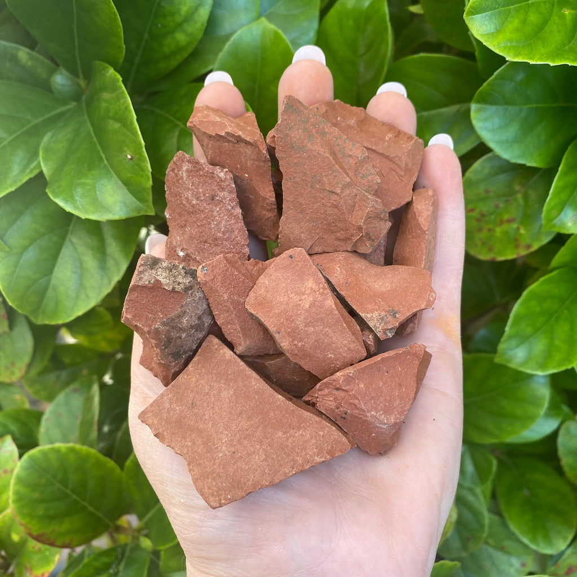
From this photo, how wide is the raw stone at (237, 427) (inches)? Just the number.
2.4

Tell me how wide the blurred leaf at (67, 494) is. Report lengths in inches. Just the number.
1.5

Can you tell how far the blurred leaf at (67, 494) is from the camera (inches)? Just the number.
11.4

